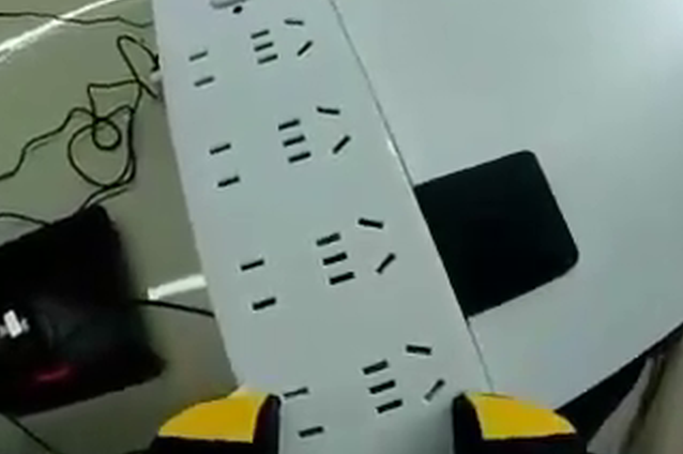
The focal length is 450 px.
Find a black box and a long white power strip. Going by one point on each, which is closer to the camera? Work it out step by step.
Black box: at (41, 324), depth ≈ 70.6 cm
Long white power strip: at (298, 198), depth ≈ 14.2 cm
Compare the depths: 14.2 < 70.6
Closer: long white power strip
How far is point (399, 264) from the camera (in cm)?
13.6
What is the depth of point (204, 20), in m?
0.166
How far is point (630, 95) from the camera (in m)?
0.191
